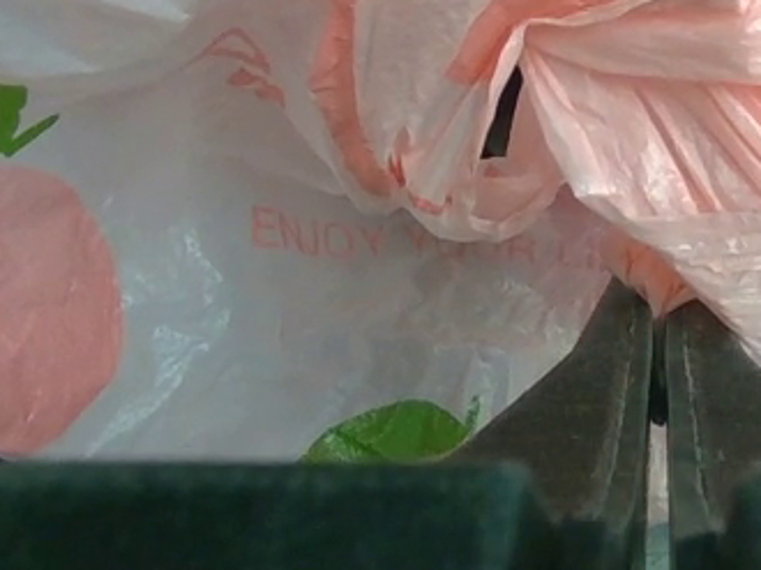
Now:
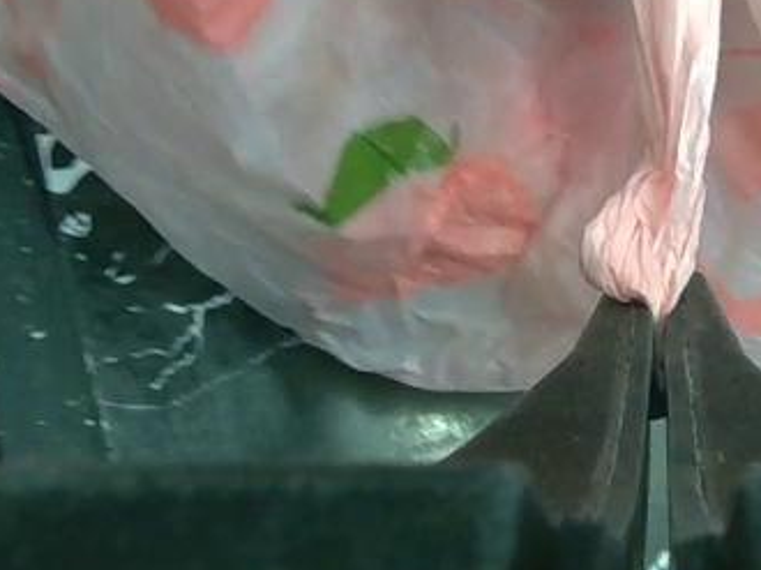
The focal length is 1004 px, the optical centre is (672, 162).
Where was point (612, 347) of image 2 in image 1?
on the gripper
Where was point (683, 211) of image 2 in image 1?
out of view
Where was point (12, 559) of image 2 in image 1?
on the gripper
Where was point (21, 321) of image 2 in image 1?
hidden
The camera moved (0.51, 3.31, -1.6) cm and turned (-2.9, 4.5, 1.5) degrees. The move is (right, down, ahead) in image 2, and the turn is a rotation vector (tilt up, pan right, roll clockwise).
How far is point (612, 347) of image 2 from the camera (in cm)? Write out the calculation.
Same point in image 1: it moves with the camera, so can't triangulate
Depth by eye ≈ 11.0 cm
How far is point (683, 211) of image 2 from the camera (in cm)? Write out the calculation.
Same point in image 1: out of view, so can't triangulate
Depth by eye ≈ 13.4 cm
